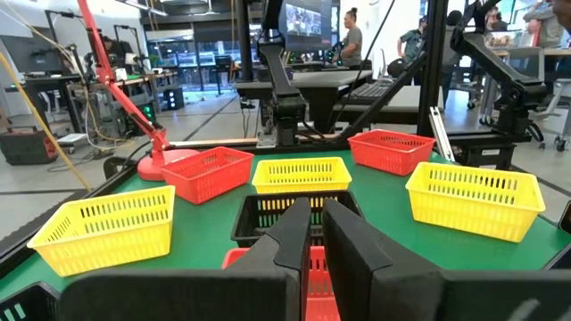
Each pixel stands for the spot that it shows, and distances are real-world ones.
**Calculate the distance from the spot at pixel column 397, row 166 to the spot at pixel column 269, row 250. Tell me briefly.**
They're about 549 mm apart.

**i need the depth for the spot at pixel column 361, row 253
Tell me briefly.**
The depth is 65 mm.

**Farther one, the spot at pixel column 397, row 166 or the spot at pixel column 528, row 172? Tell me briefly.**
I'd go with the spot at pixel column 528, row 172.

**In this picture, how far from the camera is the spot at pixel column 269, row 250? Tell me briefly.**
Maybe 66 mm.

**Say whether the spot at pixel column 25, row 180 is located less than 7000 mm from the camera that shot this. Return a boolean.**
True

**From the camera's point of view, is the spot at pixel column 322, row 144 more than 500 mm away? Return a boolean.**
True

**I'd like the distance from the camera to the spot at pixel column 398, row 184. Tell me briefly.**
Roughly 541 mm from the viewpoint.

